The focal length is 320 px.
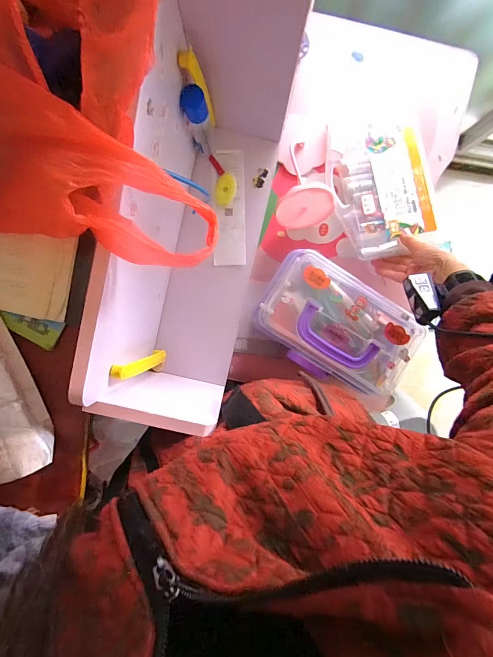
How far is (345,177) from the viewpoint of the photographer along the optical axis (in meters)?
0.57

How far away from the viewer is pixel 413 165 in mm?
558

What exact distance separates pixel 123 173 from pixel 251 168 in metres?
0.30

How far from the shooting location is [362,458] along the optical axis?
19.4cm

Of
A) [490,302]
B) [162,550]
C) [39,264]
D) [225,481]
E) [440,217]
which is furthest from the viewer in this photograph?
[440,217]

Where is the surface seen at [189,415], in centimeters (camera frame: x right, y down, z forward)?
(-5.8, 8.9, 32.8)

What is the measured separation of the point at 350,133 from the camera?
0.57 meters

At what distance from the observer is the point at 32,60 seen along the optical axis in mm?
225

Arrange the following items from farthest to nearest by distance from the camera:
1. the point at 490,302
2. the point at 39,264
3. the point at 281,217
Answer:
the point at 281,217
the point at 490,302
the point at 39,264

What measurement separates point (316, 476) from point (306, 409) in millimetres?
154

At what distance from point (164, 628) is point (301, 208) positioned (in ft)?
1.82

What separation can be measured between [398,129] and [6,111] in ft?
1.91

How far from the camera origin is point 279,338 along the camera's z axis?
1.695 ft

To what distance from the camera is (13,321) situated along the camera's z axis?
32.0 centimetres

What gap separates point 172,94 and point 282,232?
322 mm

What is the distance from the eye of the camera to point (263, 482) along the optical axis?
185 millimetres

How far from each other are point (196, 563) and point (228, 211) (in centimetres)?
44.1

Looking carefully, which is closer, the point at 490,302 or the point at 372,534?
the point at 372,534

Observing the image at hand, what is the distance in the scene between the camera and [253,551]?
0.499ft

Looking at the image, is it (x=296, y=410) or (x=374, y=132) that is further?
(x=374, y=132)

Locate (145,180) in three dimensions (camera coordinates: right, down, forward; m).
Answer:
(-0.073, -0.107, 0.230)

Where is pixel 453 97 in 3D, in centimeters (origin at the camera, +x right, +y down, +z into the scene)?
(39.3, -43.8, 60.6)

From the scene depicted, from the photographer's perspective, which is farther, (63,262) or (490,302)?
(490,302)
